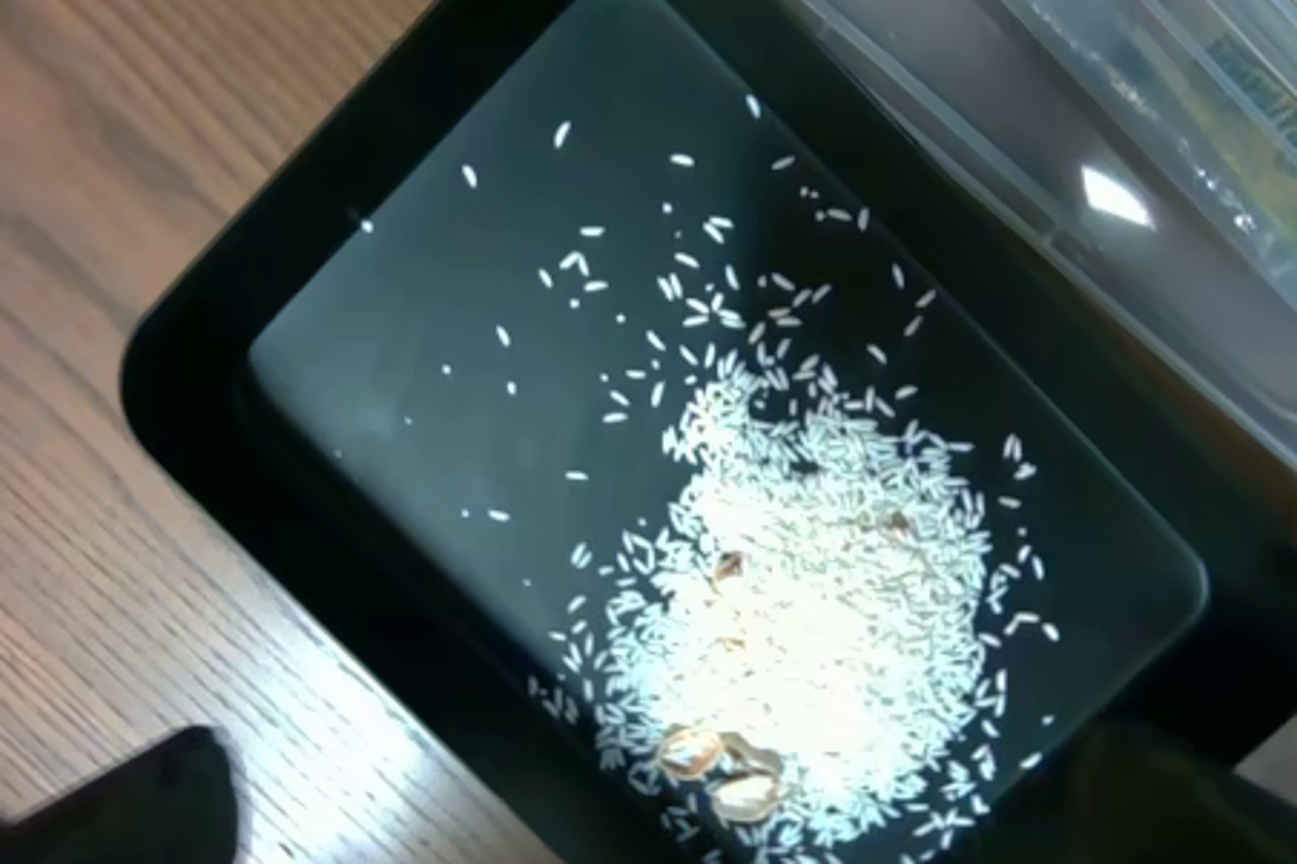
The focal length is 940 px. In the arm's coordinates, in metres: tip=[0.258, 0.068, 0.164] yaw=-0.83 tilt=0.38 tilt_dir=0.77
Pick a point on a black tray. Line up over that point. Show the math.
Black tray: pixel (294, 343)
Going straight down, the gripper lands at: (653, 513)
Offset right in the image ≈ -0.105 m
Offset up in the image ≈ 0.048 m
Image right, in the arm's axes = (cos(yaw), sin(yaw)) = (cos(-0.83), sin(-0.83)) = (0.675, -0.738)
Image up, in the arm's axes = (-sin(yaw), cos(yaw)) = (0.738, 0.675)
Move = offset right * image right + offset up * image up = -0.105 * (0.675, -0.738) + 0.048 * (0.738, 0.675) = (-0.035, 0.110) m
Target = tip + move = (0.258, 0.068) + (-0.035, 0.110) = (0.223, 0.178) m
Length of the move = sqrt((-0.035)^2 + 0.110^2) = 0.115 m
Lined up to begin with (within 0.02 m)? 0.115 >= 0.02, so no
